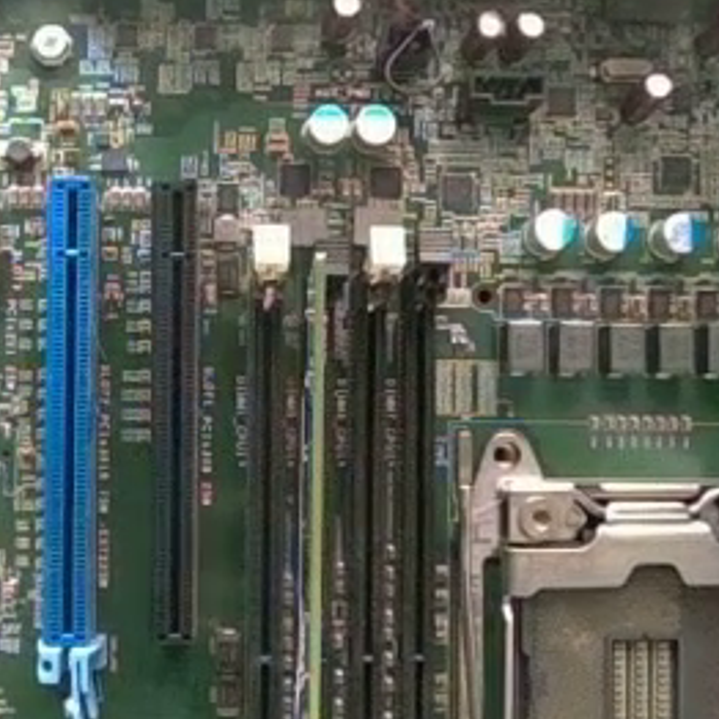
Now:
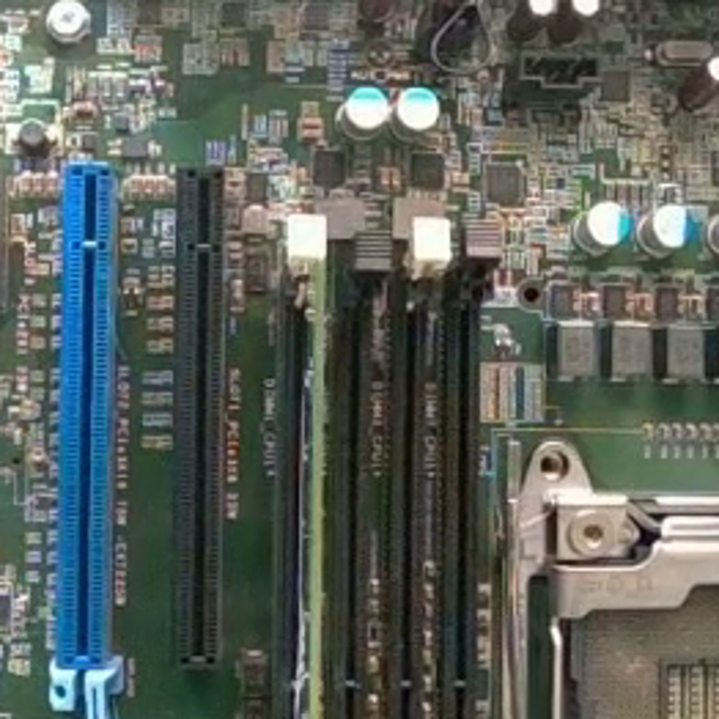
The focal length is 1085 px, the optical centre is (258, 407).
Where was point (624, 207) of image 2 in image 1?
[570, 214]
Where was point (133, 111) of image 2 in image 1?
[112, 128]
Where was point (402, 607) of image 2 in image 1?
[364, 588]
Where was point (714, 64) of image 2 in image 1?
[652, 81]
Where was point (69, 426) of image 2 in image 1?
[55, 421]
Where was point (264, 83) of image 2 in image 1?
[234, 101]
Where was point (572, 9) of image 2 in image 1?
[518, 31]
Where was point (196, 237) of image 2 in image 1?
[171, 245]
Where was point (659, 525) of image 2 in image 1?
[604, 510]
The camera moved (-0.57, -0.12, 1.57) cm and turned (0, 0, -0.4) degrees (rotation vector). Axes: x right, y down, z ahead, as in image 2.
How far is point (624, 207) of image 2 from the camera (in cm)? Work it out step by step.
Same point in image 1: (570, 214)
Lens distortion: small
Without the rotation = (570, 214) rotated by (0, 0, 0.4) degrees = (571, 216)
Parallax in x = 571 − 624 = -53 px
Pixels from centre = 571 − 258 = 313 px
Depth = (focal length × move right − pixels from centre × move ahead) ÷ parallax = (1085 × (-0.57) − 313 × 1.57) ÷ (-53) = (-618.45 − 491.41) ÷ (-53) = -1109.86 ÷ (-53) = 20.9 cm
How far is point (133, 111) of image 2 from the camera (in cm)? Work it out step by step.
Same point in image 1: (112, 128)
Lens distortion: small
Without the rotation = (112, 128) rotated by (0, 0, 0.4) degrees = (114, 127)
Parallax in x = 114 − 133 = -19 px
Pixels from centre = 114 − 258 = -144 px
Depth = (focal length × move right − pixels from centre × move ahead) ÷ parallax = (1085 × (-0.57) − (-144) × 1.57) ÷ (-19) = (-618.45 − (-226.08)) ÷ (-19) = -392.37 ÷ (-19) = 20.7 cm
